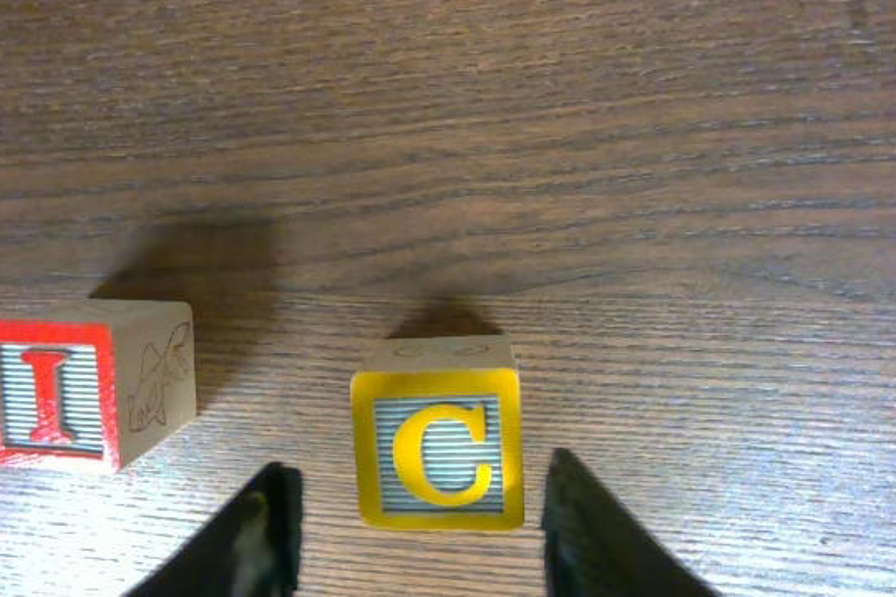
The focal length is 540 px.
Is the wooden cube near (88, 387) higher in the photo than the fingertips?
yes
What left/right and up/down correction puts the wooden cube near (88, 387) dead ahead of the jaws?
left: 2.4 inches, up: 0.4 inches
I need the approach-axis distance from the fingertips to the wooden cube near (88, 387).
about 0.6 inches
